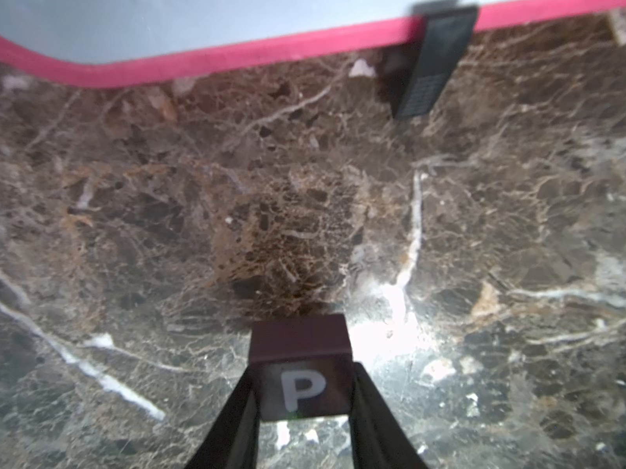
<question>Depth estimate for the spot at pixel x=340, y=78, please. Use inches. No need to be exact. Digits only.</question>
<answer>4</answer>
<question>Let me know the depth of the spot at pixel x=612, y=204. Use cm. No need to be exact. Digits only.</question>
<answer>11</answer>
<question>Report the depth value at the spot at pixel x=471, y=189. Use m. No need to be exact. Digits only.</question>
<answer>0.10</answer>
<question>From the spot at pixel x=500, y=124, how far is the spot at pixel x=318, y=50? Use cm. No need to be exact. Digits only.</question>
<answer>7</answer>
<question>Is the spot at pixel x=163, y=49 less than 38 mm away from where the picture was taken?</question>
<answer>No.</answer>
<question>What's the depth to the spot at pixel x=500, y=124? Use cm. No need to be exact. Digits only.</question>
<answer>10</answer>
